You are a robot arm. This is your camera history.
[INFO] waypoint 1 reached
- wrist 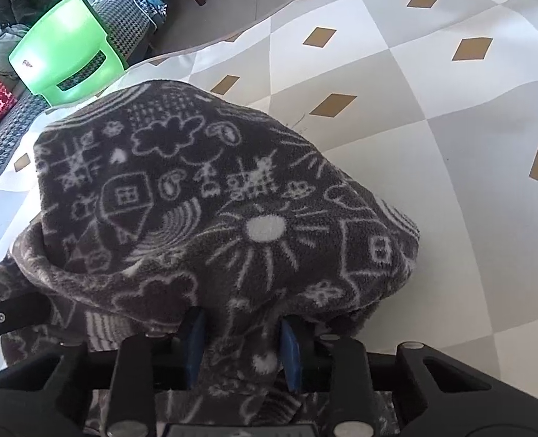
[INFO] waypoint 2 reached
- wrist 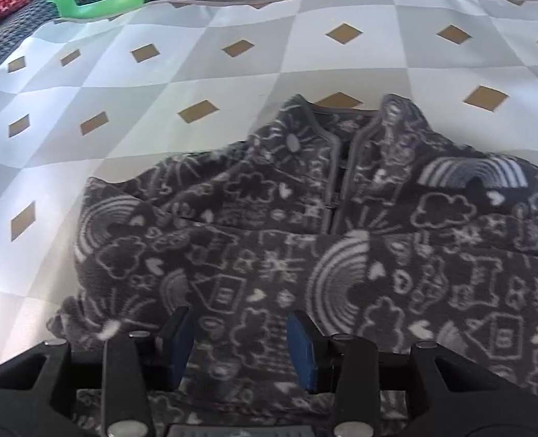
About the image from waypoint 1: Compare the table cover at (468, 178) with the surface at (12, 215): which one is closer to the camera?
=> table cover at (468, 178)
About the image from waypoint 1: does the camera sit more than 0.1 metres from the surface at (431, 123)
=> Yes
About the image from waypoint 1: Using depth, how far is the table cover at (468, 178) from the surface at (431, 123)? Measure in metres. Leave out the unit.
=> 0.072
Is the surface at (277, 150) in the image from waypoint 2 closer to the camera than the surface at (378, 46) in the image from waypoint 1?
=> Yes
